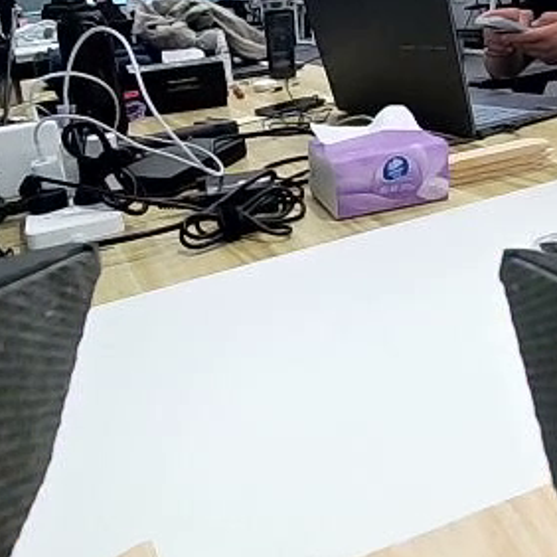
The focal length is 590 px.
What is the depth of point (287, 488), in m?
0.27
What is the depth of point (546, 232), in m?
0.51
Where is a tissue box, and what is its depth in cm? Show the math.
Position in the image: (390, 170)
Opposite edges: (310, 182), (447, 162)
Size in the image = √((447 - 310)² + (182 - 162)²) = 138 px
Real size ≈ 14.2 cm
Distance = focal length · real size / size in the image = 590 · 14.2 / 138 = 60.7 cm
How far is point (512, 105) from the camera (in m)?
0.96
